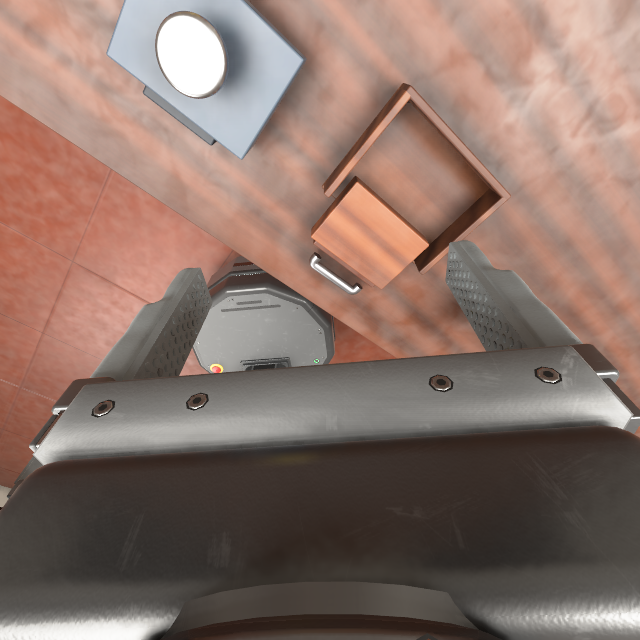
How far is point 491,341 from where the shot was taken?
4.65 inches

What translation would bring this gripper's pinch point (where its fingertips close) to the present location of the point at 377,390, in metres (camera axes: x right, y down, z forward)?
(0.010, 0.036, -0.092)

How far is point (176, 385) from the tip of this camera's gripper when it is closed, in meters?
0.097

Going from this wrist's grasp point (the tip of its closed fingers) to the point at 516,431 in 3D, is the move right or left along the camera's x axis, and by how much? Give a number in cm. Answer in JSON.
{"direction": "right", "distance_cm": 3.2}

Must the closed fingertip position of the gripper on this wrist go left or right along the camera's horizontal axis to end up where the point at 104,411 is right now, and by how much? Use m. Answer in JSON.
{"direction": "left", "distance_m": 0.048}

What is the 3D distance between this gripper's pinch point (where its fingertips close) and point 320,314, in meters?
1.004

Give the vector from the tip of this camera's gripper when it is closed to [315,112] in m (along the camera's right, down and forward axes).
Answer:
(-0.007, -0.193, 0.201)

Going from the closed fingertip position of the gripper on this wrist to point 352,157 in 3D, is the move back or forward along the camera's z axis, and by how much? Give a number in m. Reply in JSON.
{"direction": "forward", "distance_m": 0.193}

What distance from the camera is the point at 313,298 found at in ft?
1.648

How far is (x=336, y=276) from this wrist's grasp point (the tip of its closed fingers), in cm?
29.1

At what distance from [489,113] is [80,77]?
1.354ft

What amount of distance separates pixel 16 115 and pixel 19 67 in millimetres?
993

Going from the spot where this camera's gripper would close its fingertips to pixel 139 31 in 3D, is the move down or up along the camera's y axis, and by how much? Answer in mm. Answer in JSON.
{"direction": "up", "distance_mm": 208}

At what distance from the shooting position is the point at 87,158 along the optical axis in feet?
3.646

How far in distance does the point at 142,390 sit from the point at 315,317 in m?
1.082

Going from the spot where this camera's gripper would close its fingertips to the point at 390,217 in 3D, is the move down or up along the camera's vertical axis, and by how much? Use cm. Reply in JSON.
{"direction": "up", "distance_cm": 9.5}

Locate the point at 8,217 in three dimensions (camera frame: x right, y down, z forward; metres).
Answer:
(-1.091, -0.359, 1.229)

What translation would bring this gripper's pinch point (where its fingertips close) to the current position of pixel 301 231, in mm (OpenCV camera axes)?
(-25, -90, 279)

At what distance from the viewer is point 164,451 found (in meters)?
0.067

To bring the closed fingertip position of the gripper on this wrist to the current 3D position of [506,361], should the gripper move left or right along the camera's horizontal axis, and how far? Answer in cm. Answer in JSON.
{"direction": "right", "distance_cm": 3.7}
